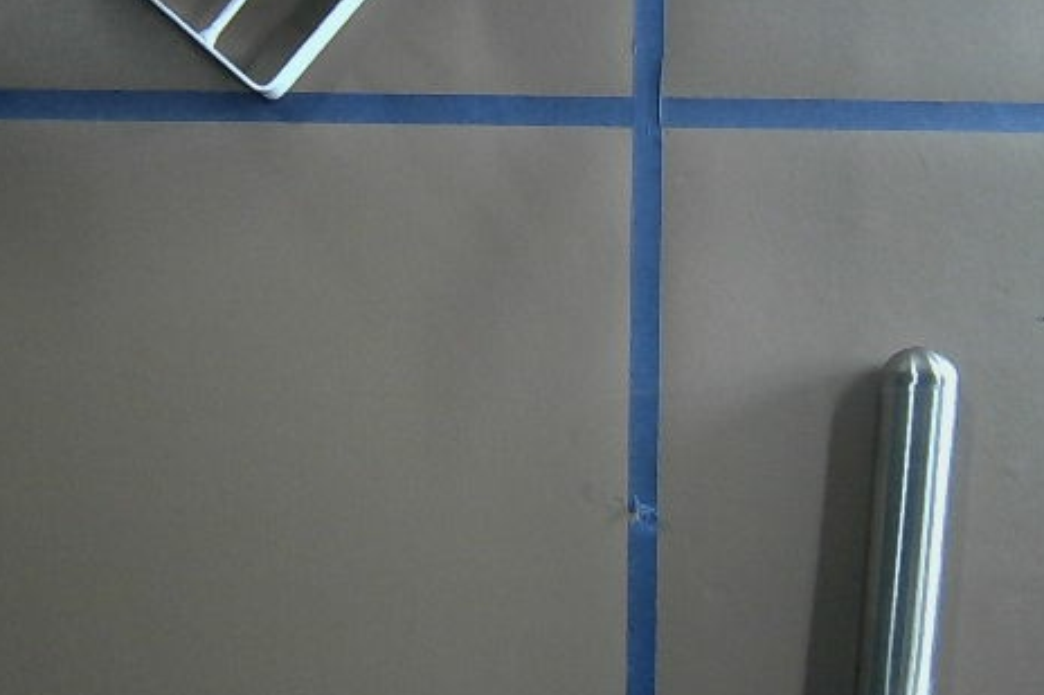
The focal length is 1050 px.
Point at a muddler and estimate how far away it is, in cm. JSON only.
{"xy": [901, 624], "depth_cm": 33.6}
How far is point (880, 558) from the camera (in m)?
0.34
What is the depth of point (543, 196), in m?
0.34
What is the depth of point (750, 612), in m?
0.35
